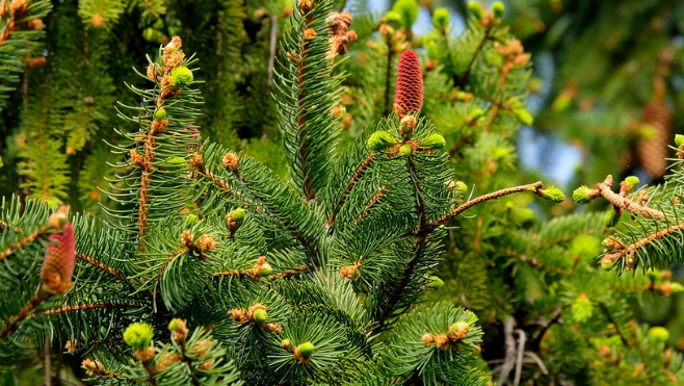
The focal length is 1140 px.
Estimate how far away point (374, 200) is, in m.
0.775
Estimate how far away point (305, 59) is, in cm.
79.1
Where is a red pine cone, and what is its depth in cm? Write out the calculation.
Position in the image: (59, 261)
Edge pixels: (53, 293), (67, 223)
Size in the image = sqrt((67 - 53)^2 + (293 - 223)^2) = 71 px
Real size: about 4.0 cm
Distance from the camera = focal length * real size / size in the image = 1140 * 4.0 / 71 = 64.2 cm
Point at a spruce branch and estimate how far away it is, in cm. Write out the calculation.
Position in the image: (487, 199)
Edge pixels: (430, 224), (541, 181)
Size in the image = sqrt((541 - 430)^2 + (224 - 181)^2) = 119 px
Real size: about 7.4 cm
Distance from the camera = focal length * real size / size in the image = 1140 * 7.4 / 119 = 70.9 cm
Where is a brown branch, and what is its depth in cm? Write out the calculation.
Position in the image: (303, 112)
Edge pixels: (305, 19), (307, 198)
Size in the image = sqrt((307 - 305)^2 + (198 - 19)^2) = 179 px
Real size: about 12.6 cm
Distance from the camera = focal length * real size / size in the image = 1140 * 12.6 / 179 = 80.2 cm
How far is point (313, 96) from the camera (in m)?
0.796
